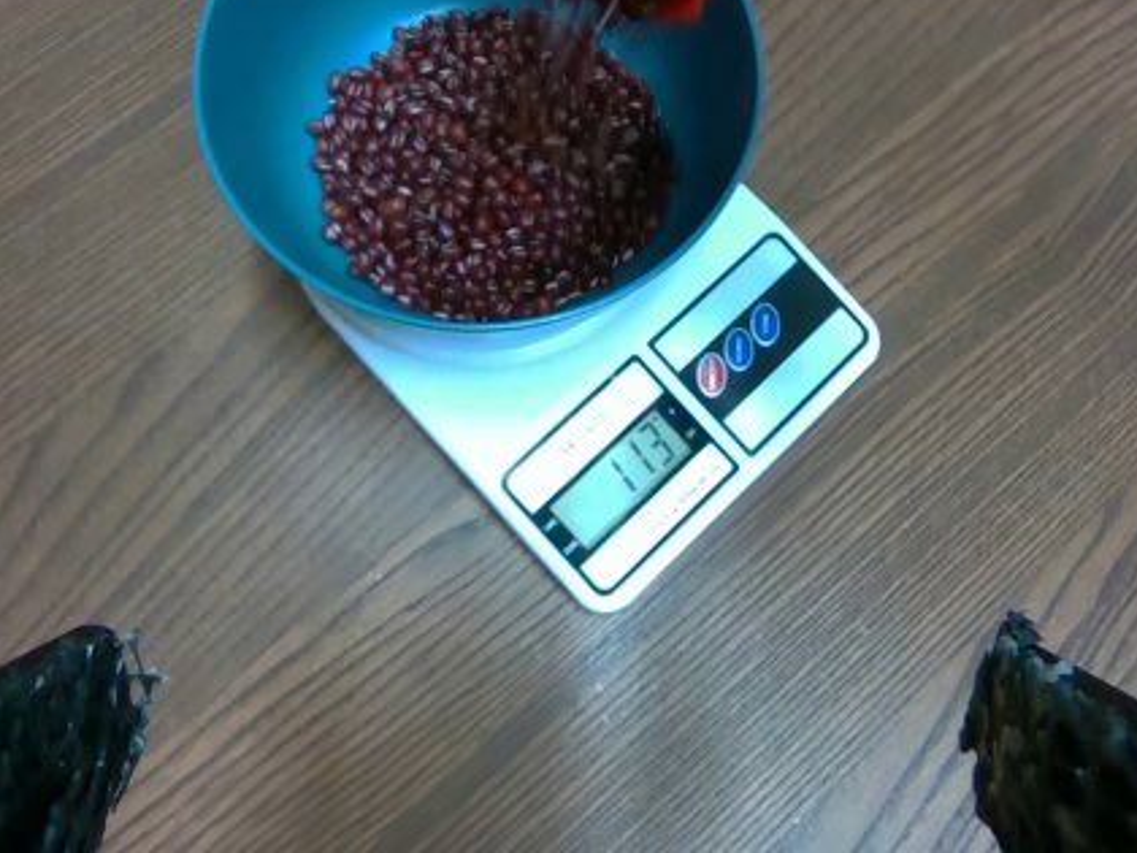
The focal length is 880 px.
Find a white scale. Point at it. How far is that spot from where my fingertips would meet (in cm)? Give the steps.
Where the fingertips would meet: at (556, 679), depth ≈ 9.5 cm
White scale: at (610, 418), depth ≈ 31.2 cm
Ahead = object depth − fingertip depth = 31.2 − 9.5 = 21.7 cm
Right of the fingertips ≈ 1.7 cm
Down from the fingertips ≈ -1.6 cm
Straight-line distance = √(ahead² + right² + down²) = √(21.7² + 1.7² + (-1.6)²) = 21.8 cm
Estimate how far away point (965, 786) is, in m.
0.304
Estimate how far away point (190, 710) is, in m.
0.300
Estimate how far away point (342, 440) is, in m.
0.327
